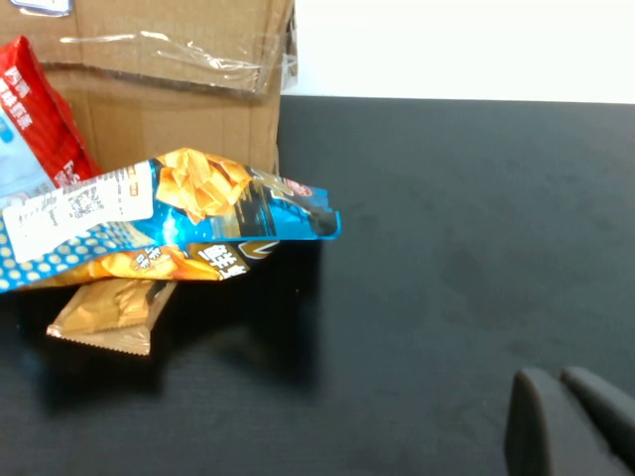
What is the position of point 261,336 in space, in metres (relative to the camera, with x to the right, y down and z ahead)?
(-0.035, 0.056, 0.389)

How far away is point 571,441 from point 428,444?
27.0 centimetres

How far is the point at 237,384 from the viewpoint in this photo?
0.362 meters

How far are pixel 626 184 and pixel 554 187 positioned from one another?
0.233 feet

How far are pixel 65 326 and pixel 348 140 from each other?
30.8 centimetres

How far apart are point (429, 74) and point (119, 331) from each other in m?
0.422

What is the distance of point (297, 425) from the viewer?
34.5 centimetres

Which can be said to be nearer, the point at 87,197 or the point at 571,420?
the point at 571,420

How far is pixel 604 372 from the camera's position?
390mm

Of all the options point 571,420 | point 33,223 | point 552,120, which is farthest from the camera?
point 552,120

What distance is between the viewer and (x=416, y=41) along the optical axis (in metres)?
0.605

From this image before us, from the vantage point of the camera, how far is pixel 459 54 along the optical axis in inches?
24.27

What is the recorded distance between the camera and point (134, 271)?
361mm

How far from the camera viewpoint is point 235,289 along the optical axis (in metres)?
0.418

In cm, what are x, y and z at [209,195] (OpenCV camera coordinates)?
(-6.6, -3.4, 37.2)

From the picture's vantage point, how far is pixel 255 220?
0.360 metres

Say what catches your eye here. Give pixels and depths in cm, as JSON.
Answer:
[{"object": "blue bag", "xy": [169, 222], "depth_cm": 37.5}]

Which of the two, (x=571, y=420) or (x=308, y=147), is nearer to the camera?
(x=571, y=420)
